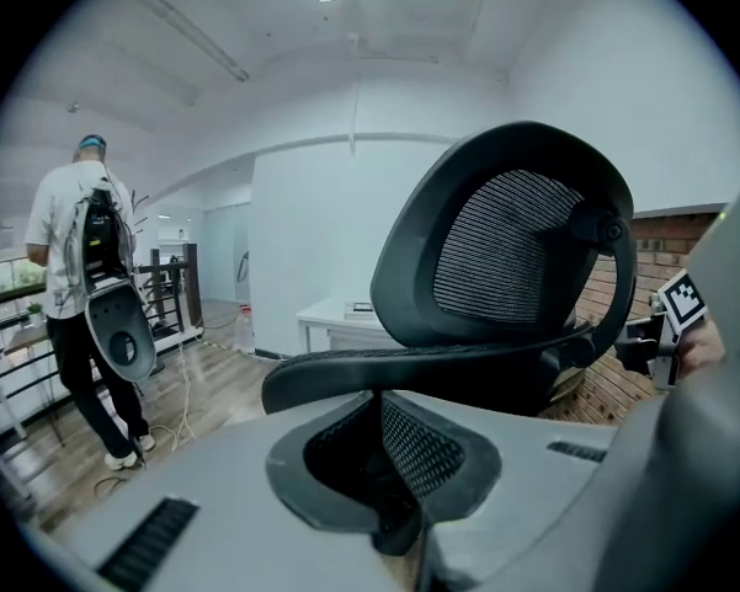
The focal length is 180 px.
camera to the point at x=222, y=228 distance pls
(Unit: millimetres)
It's roughly 3813 mm from the lens.

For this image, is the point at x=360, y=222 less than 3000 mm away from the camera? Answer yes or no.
Yes.

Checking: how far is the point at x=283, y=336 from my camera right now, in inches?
Looks like 70.9 in.

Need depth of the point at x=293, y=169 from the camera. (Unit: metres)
1.468 m, roughly.

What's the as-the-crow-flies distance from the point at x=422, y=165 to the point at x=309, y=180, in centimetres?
I'd say 97.3 cm.

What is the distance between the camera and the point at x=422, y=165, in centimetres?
The point at x=422, y=165 sits about 130.4 cm away.

